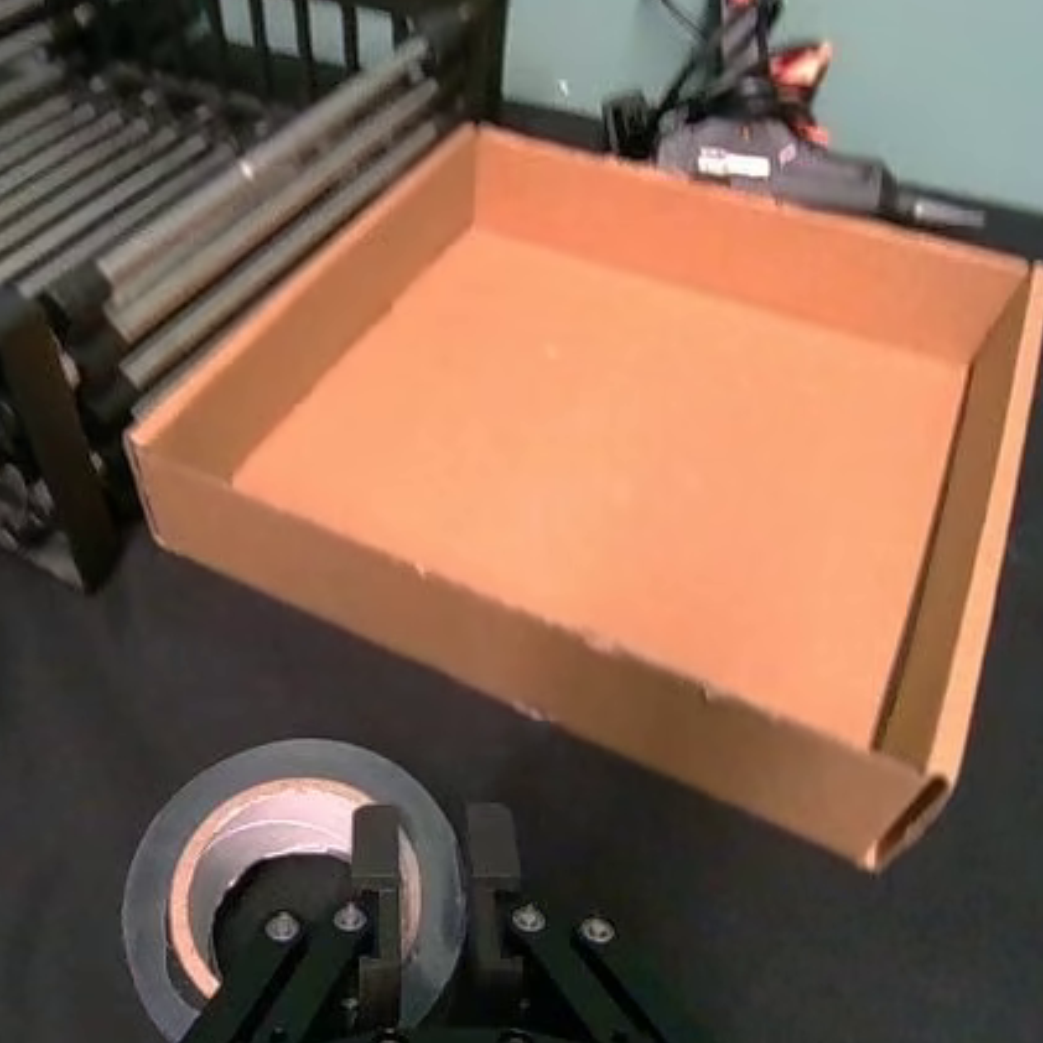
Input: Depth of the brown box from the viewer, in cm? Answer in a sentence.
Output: The range from the camera to the brown box is 30.0 centimeters.
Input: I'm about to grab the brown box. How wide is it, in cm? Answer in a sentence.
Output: To fit around the brown box, the fingers should spread 20.2 centimeters.
